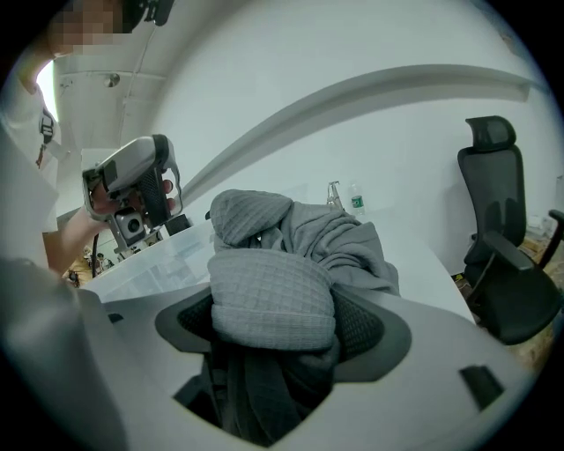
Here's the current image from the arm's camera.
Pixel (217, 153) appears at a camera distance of 37.7 inches.
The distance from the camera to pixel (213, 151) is 38.2 inches.
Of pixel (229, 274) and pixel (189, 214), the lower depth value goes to pixel (229, 274).
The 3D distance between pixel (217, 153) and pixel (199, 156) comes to 10.7 inches.
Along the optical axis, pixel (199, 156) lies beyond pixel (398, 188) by 16.9 inches.
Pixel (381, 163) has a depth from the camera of 25.0 inches.
